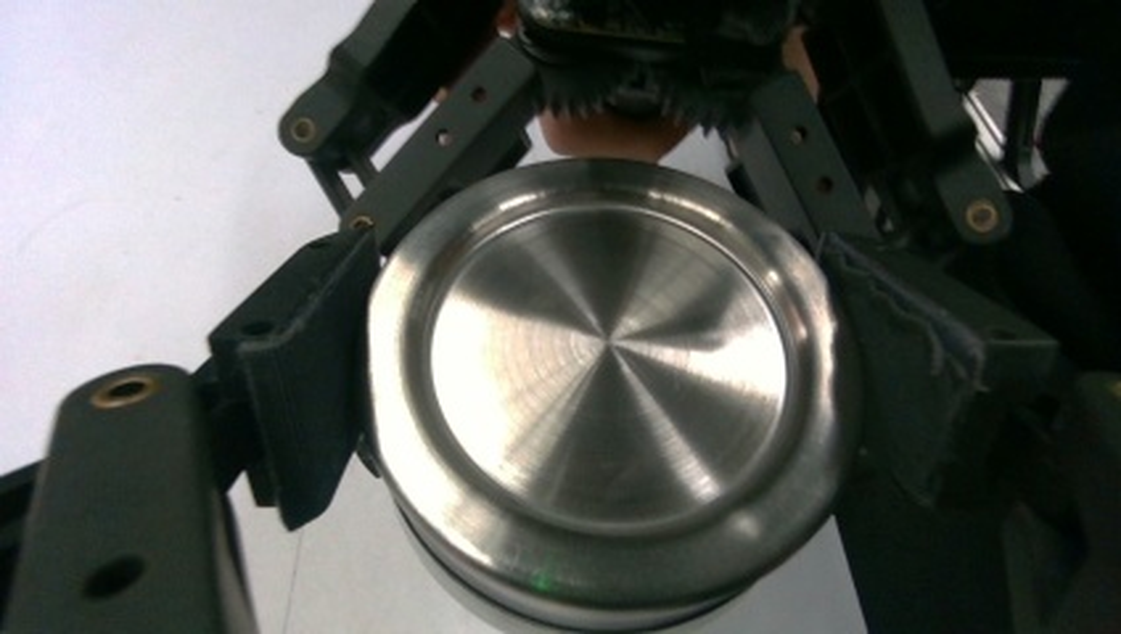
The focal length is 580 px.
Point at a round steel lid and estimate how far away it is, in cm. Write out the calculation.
Location: (612, 437)
Edges: (373, 431), (835, 357)
Size in pixels = √((835 − 373)² + (431 − 357)²) = 468 px
Real size ≈ 6.6 cm
Depth = focal length × real size ÷ size in pixels = 580 × 6.6 ÷ 468 = 8.2 cm
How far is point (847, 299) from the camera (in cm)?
9.5
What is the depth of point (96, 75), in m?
0.36
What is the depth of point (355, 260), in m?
0.09
